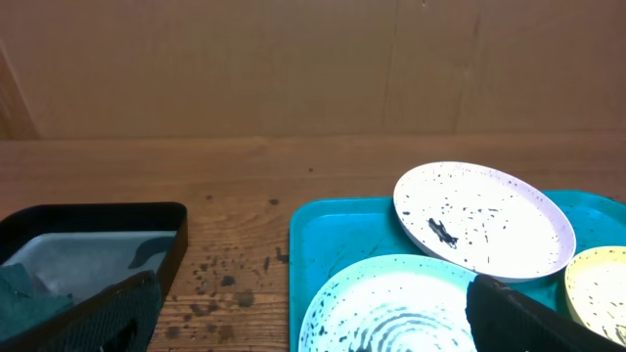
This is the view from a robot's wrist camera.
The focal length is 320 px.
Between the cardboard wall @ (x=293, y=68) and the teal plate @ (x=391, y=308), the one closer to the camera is the teal plate.
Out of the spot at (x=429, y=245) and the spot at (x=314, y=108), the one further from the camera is the spot at (x=314, y=108).
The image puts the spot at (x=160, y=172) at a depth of 49.3 centimetres.
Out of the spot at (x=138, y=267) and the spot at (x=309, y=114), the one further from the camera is the spot at (x=309, y=114).
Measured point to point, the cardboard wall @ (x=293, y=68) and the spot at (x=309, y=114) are 8.9 centimetres apart.
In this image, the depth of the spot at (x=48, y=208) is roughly 34.0 centimetres.
